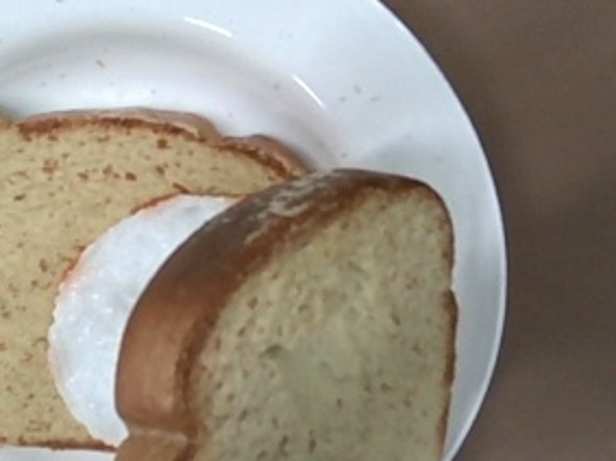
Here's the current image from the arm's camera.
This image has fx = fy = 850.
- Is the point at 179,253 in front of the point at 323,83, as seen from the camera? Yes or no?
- Yes
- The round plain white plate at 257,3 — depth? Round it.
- 23 cm
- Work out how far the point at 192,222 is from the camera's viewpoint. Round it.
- 24 cm
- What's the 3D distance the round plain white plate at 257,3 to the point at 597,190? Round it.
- 12 cm
